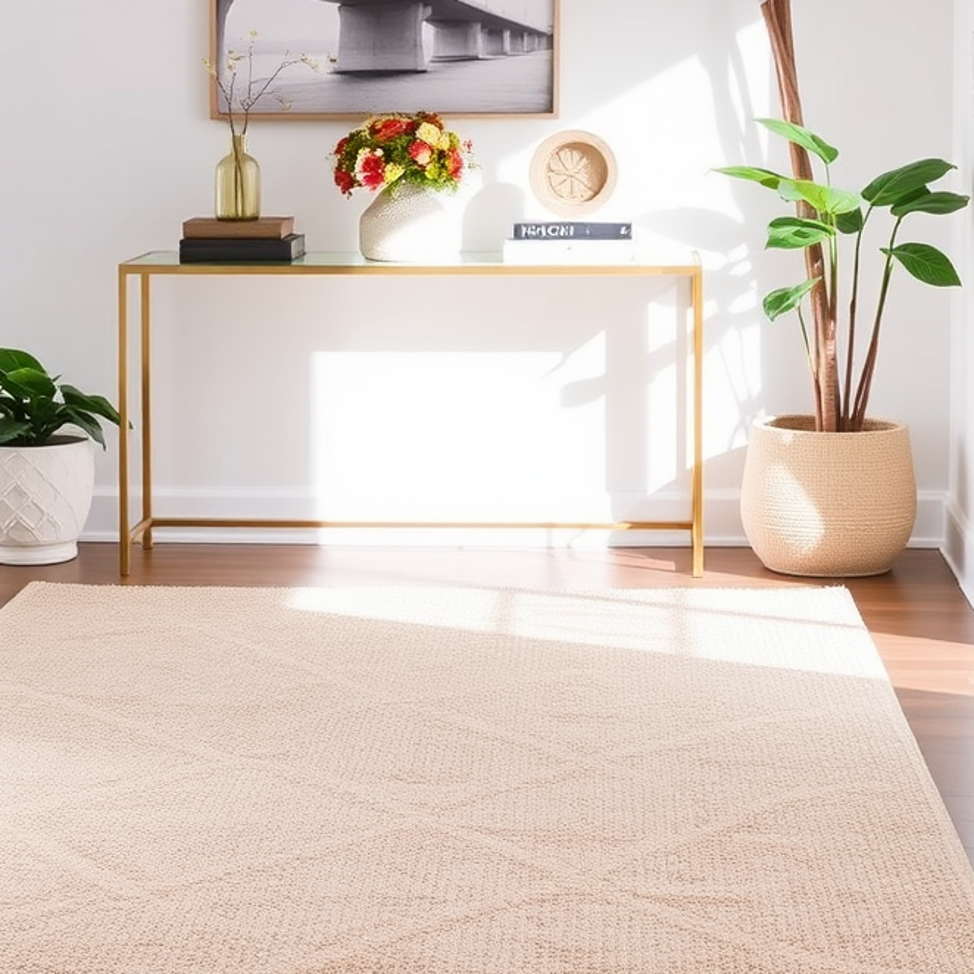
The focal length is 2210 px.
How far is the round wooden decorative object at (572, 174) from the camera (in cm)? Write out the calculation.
Edge pixels: (529, 174), (616, 174)
True size ≈ 21.0 cm
Size in the image = 616 - 529 = 87 px
Distance from the camera = focal length × true size / size in the image = 2210 × 21.0 / 87 = 533.4 cm
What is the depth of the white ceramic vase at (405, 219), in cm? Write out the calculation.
Edge pixels: (358, 225), (462, 225)
True size ≈ 24.2 cm
Size in the image = 462 - 358 = 104 px
Distance from the camera = focal length × true size / size in the image = 2210 × 24.2 / 104 = 514.2 cm
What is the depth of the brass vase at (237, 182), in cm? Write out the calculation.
Edge pixels: (237, 133), (237, 220)
True size ≈ 20.5 cm
Size in the image = 220 - 133 = 87 px
Distance from the camera = focal length × true size / size in the image = 2210 × 20.5 / 87 = 520.7 cm
